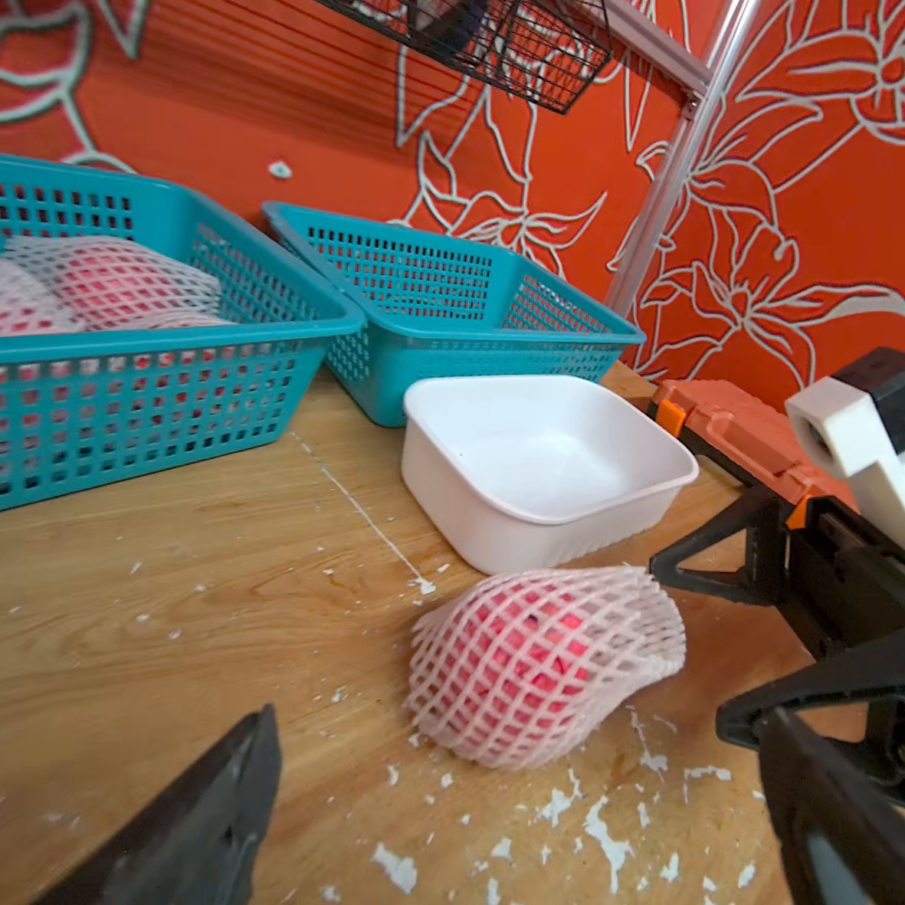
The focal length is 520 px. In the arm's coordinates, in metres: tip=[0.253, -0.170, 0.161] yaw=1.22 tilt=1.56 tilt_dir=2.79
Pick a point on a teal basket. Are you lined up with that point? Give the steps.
Teal basket: pixel (18, 399)
Where the gripper would land if lowered vertically: below the picture
Gap right in the picture ≈ -0.212 m
Gap up in the picture ≈ 0.149 m
Picture right, in the arm's axes = (cos(yaw), sin(yaw)) = (cos(1.22), sin(1.22)) = (0.344, 0.939)
Picture up, in the arm's axes = (-sin(yaw), cos(yaw)) = (-0.939, 0.344)
Move = gap right * picture right + gap up * picture up = -0.212 * (0.344, 0.939) + 0.149 * (-0.939, 0.344) = (-0.213, -0.148) m
New position = tip + move = (0.253, -0.170) + (-0.213, -0.148) = (0.040, -0.318) m
Distance to move = sqrt((-0.213)^2 + (-0.148)^2) = 0.259 m
Lined up (within 0.02 m)? 0.259 >= 0.02, so no
